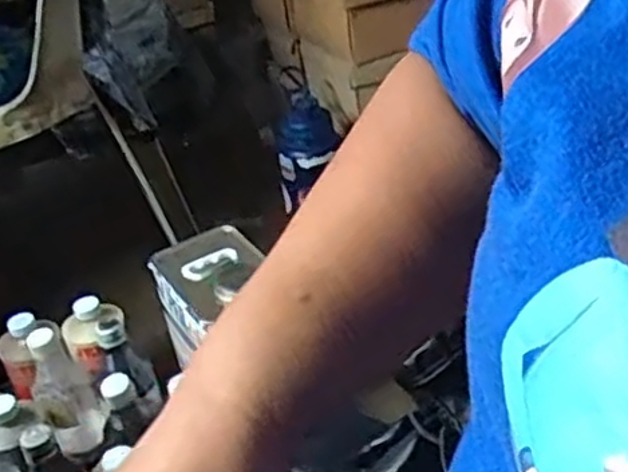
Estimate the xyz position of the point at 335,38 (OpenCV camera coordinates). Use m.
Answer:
(0.032, -0.289, 1.199)

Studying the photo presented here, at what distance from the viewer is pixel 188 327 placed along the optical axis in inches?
34.77

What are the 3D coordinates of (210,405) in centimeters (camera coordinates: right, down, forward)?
(-3.4, 5.6, 27.3)

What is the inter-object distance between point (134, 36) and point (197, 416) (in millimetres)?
1424

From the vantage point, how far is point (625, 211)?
6.32 inches

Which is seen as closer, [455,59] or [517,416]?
[517,416]

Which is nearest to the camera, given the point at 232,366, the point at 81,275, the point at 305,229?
the point at 232,366

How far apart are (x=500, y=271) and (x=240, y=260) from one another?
73.9 centimetres

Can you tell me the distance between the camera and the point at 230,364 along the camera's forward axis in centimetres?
28.1

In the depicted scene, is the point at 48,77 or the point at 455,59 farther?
the point at 48,77

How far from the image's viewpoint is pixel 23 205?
1537 millimetres

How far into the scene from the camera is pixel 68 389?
0.953 m

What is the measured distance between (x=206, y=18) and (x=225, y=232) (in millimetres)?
1272

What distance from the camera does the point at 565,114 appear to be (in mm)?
180

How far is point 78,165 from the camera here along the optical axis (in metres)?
1.637

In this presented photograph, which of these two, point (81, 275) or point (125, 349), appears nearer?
point (125, 349)

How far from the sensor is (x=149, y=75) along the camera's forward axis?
149.6 cm

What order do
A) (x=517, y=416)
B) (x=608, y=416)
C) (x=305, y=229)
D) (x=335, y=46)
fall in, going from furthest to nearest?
(x=335, y=46)
(x=305, y=229)
(x=517, y=416)
(x=608, y=416)

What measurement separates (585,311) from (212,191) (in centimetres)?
161.0

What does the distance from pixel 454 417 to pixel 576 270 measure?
19.45 inches

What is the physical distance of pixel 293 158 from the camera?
42.47 inches

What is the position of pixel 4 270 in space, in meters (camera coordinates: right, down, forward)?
(-0.530, 0.059, 1.440)
